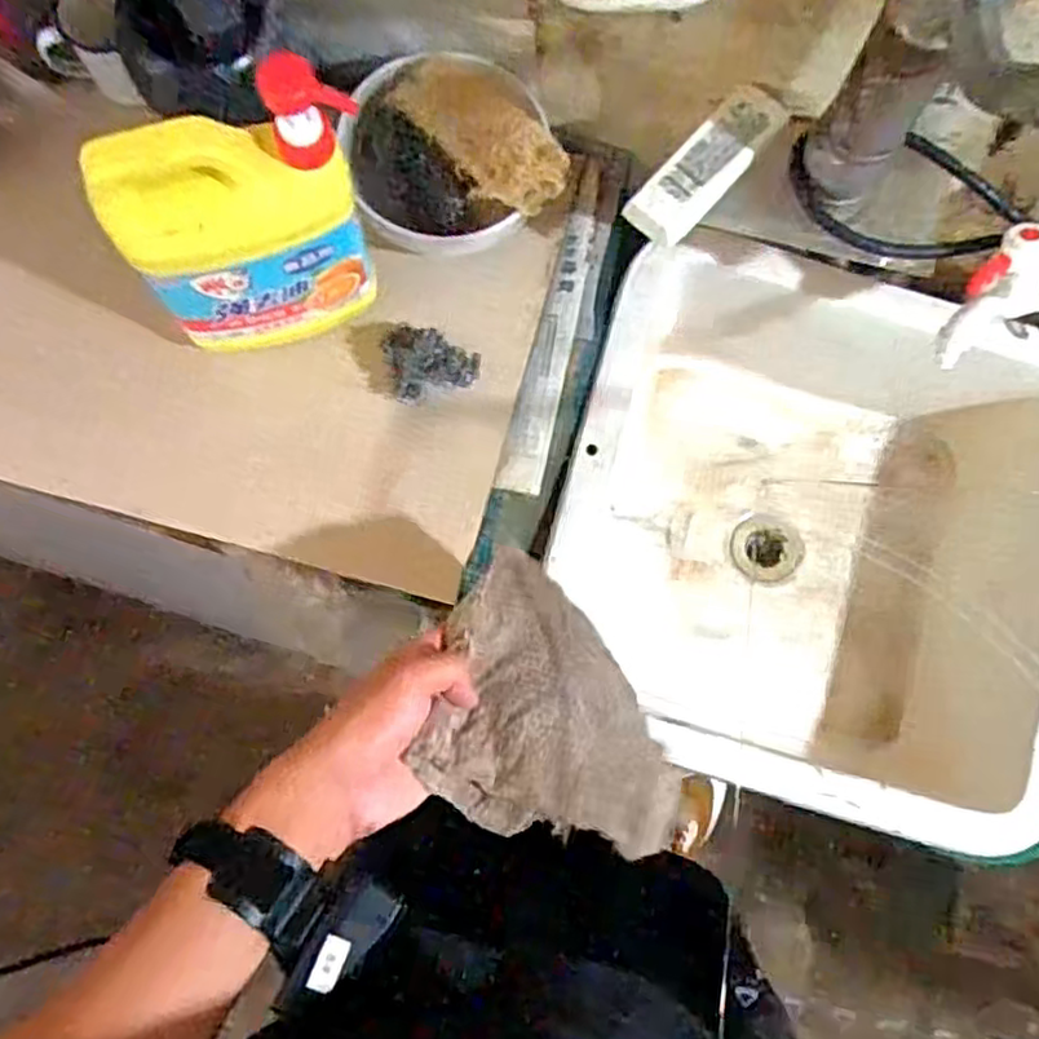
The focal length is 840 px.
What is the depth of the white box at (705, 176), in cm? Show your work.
Opposite edges: (773, 96), (642, 234)
Real span ≈ 13.5 cm
Apparent span = √((773 − 642)² + (234 − 96)²) = 190 px
Distance = focal length × real span ÷ apparent span = 840 × 13.5 ÷ 190 = 59.7 cm
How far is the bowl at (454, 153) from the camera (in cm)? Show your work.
Opposite edges: (347, 156), (569, 156)
Real span ≈ 16.5 cm
Apparent span = 569 − 347 = 222 px
Distance = focal length × real span ÷ apparent span = 840 × 16.5 ÷ 222 = 62.4 cm
